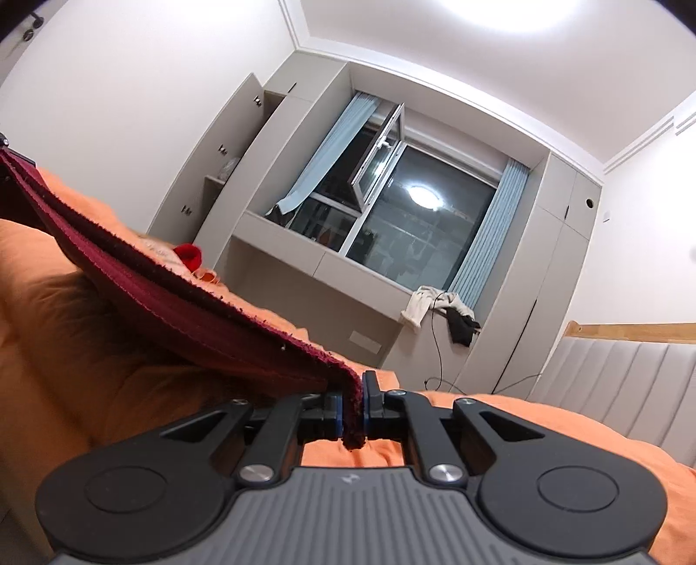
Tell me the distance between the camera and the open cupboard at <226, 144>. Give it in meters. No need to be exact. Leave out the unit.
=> 2.3
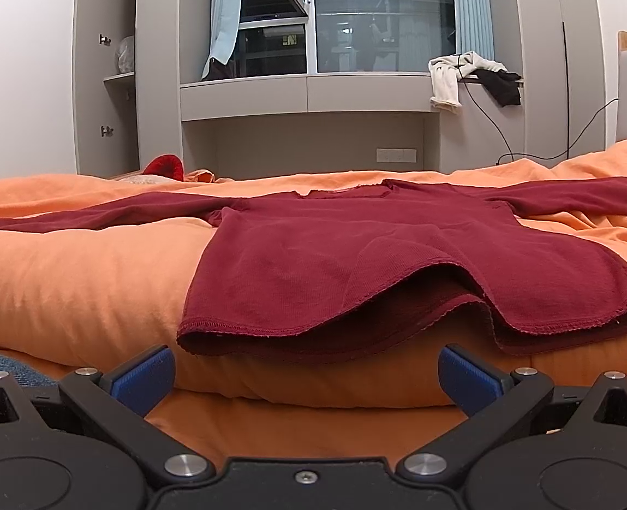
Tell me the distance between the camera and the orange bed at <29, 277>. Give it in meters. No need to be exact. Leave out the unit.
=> 0.3
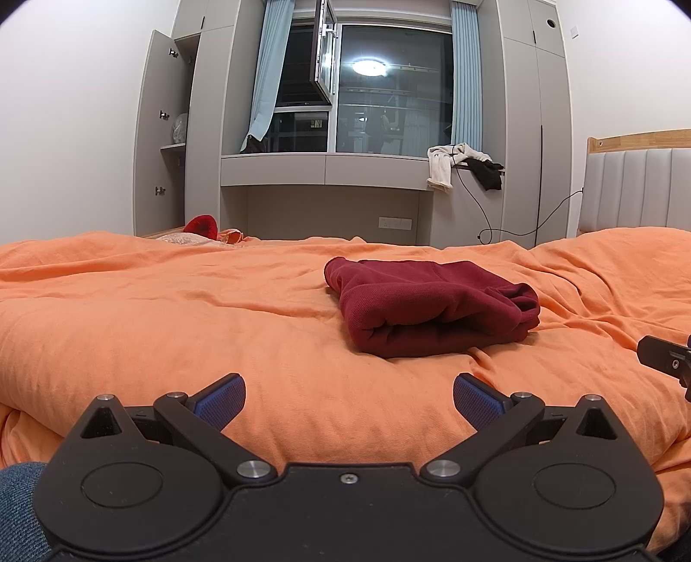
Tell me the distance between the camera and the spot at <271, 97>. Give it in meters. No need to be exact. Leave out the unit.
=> 2.0
